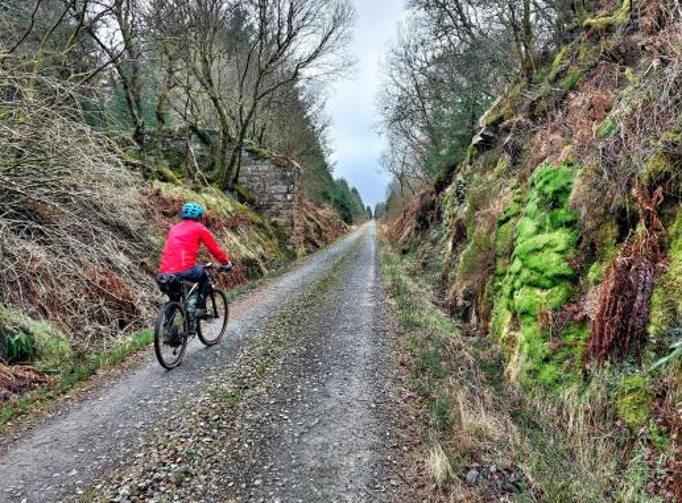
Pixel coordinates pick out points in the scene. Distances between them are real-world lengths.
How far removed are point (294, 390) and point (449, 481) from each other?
2009 mm

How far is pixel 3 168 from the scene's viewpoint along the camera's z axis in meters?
6.44

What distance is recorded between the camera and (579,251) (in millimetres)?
4848

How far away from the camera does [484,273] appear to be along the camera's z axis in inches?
289

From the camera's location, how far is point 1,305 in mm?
5328

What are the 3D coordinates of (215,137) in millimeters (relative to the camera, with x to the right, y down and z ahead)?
(-5350, -4850, 18188)

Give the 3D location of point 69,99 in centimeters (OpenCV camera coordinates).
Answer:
(-538, -300, 834)

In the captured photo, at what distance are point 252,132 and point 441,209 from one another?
11535 mm

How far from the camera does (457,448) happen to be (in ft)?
11.4

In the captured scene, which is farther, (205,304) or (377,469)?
(205,304)

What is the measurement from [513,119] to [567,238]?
5794 mm

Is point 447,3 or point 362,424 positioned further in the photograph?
point 447,3

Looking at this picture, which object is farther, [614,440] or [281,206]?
[281,206]

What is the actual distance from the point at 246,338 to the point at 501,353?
142 inches

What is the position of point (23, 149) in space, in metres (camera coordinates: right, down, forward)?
(-4.94, -1.58, 6.57)

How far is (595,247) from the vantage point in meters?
4.71

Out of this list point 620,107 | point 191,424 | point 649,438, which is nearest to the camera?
point 649,438

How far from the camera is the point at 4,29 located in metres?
8.94

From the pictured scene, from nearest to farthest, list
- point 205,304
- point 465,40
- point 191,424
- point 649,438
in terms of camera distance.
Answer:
point 649,438
point 191,424
point 205,304
point 465,40

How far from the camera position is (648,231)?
13.0 ft

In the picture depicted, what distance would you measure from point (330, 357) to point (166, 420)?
2247 mm

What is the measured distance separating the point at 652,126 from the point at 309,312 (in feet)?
19.3

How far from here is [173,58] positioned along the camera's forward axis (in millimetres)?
13991
